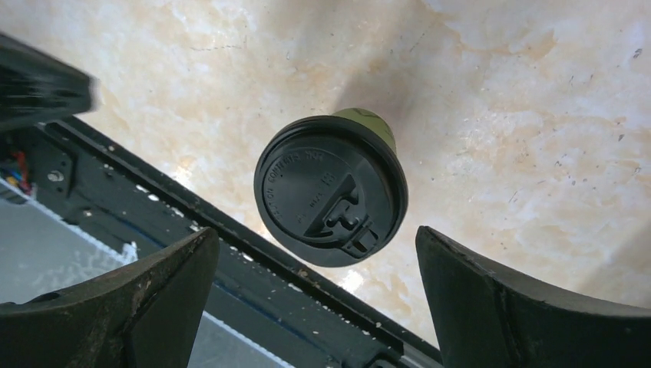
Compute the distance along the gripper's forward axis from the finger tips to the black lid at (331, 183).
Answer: 3.6 cm
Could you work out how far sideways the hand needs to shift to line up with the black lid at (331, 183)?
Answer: 0.7 cm right
